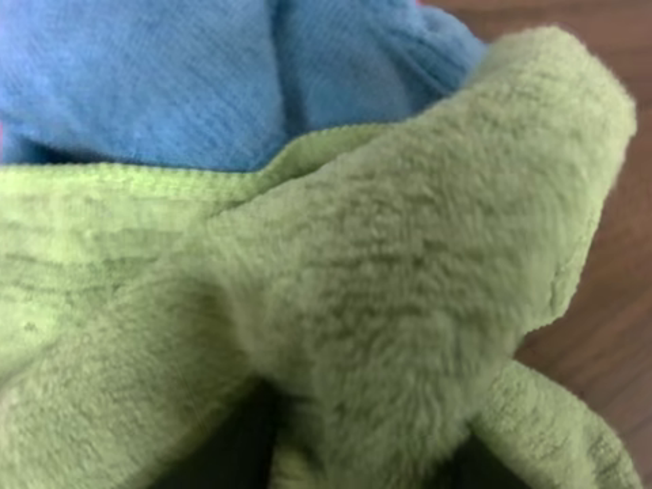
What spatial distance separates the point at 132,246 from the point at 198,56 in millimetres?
44

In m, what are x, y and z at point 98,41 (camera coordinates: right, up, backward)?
(-0.049, 0.044, -0.096)

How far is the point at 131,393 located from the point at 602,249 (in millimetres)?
162

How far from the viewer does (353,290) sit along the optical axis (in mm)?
73

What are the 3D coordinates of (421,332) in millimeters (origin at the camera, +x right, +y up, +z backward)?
(15, -14, -70)

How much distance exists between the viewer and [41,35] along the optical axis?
9.9 cm

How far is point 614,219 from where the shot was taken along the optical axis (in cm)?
16.3

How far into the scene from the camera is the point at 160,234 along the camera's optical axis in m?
0.101

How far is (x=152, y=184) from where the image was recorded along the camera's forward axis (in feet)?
0.324

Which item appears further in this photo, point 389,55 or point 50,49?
point 389,55

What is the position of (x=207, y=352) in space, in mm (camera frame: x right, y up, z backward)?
(-22, -20, -83)

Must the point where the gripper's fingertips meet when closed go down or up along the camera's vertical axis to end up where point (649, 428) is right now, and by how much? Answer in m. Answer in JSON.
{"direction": "down", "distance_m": 0.028}

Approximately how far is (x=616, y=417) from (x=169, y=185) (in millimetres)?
157

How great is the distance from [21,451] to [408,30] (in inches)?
5.89

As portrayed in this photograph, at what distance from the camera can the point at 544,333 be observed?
0.150 metres

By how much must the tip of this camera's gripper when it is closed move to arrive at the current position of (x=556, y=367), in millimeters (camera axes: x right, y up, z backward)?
(75, -8, -53)

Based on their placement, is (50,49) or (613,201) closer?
(50,49)

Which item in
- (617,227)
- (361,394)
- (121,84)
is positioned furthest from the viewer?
(617,227)

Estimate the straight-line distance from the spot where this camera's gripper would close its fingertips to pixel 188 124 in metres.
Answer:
0.069

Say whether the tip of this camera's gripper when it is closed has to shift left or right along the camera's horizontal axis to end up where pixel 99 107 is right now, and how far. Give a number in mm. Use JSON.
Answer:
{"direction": "left", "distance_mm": 54}

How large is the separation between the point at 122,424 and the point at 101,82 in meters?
0.071

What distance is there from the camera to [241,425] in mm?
67

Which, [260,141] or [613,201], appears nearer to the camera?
[260,141]

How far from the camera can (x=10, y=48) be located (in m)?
0.102

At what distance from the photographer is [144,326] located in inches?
3.33

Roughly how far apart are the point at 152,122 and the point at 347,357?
66mm

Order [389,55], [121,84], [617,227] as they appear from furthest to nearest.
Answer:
[617,227] > [389,55] > [121,84]
